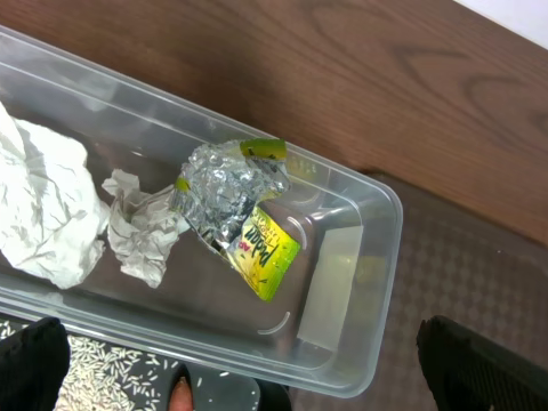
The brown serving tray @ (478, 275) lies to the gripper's right.
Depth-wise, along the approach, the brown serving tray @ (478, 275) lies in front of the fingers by twenty-three centimetres.
